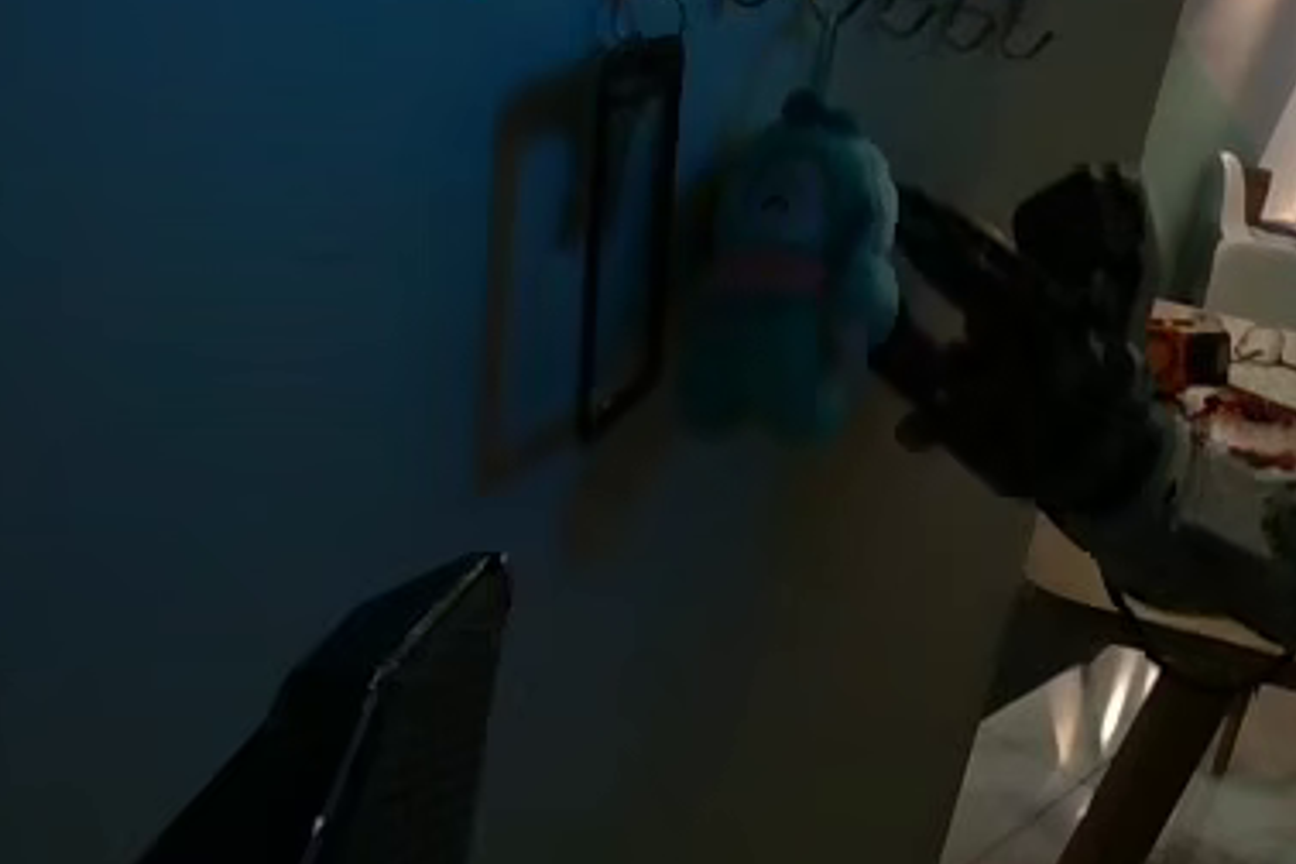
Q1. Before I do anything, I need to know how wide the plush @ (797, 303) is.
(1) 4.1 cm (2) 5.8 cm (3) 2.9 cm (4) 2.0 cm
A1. 2

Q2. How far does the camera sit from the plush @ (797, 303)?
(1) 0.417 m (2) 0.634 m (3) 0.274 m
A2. 1

